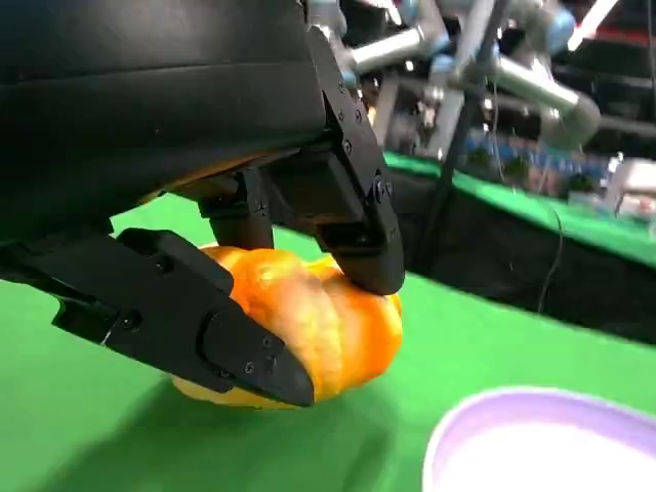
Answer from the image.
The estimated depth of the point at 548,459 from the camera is 7.3 in.
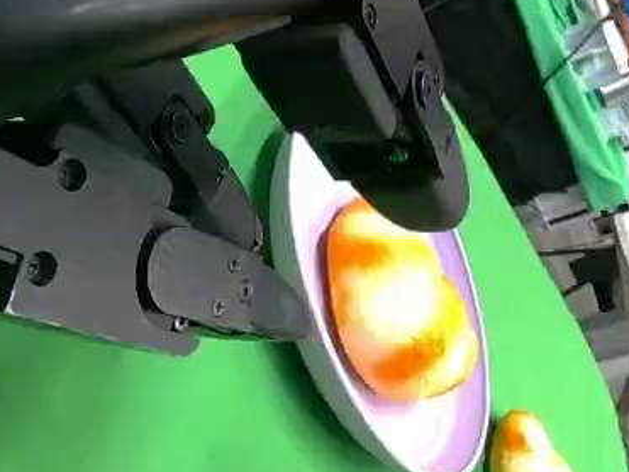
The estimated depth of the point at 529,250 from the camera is 27.5 in.
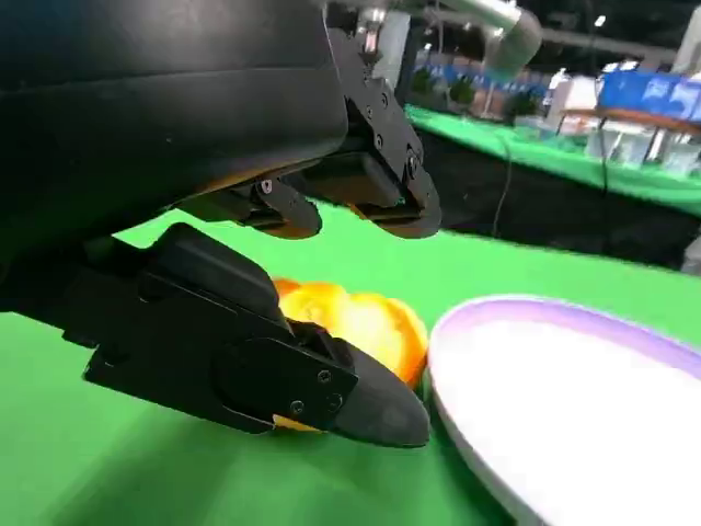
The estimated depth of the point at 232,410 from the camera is 3.7 in.
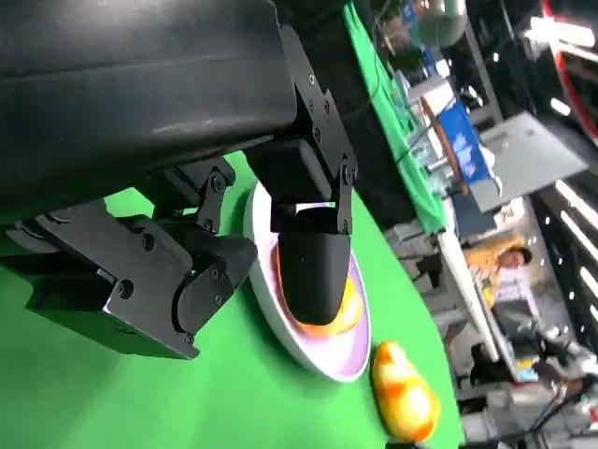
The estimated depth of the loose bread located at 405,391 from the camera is 14.8 in.
